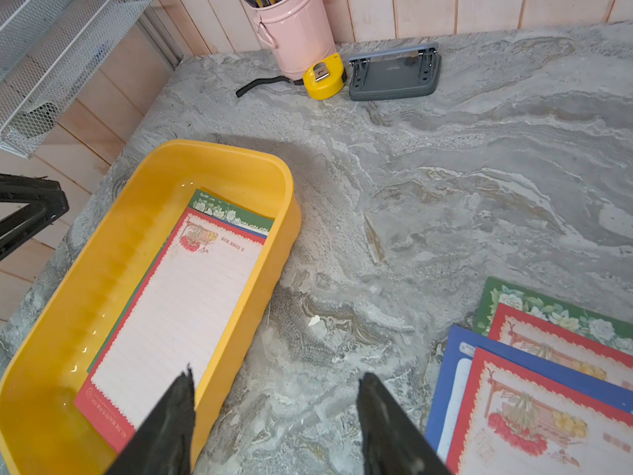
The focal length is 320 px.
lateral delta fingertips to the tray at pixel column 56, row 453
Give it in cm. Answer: 21.8 cm to the left.
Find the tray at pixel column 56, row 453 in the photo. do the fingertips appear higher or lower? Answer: Higher.
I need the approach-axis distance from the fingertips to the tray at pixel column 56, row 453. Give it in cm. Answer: 12.0 cm.
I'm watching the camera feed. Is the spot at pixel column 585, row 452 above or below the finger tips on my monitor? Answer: Below.
